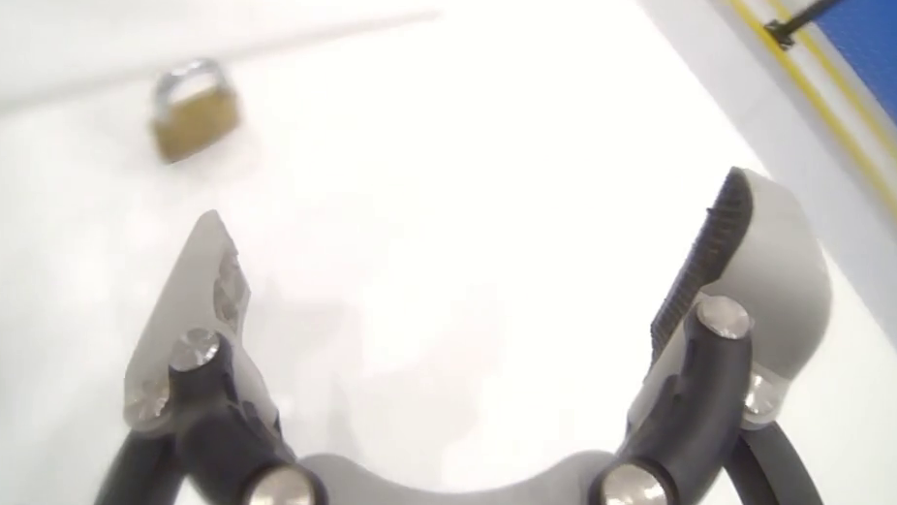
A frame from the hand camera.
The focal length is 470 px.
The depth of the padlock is 22.0 centimeters.
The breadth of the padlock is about 4.0 centimeters.
